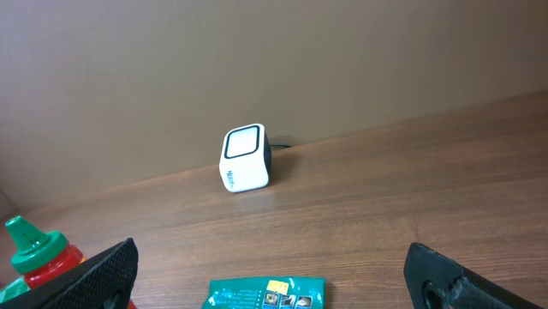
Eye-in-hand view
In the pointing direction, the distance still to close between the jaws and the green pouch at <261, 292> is 12.8 cm.
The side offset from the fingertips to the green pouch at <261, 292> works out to 1.1 cm to the left.
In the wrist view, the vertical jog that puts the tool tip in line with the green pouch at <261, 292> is 17.6 cm down.
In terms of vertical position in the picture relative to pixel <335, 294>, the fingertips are further up.
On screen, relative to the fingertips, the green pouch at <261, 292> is lower.
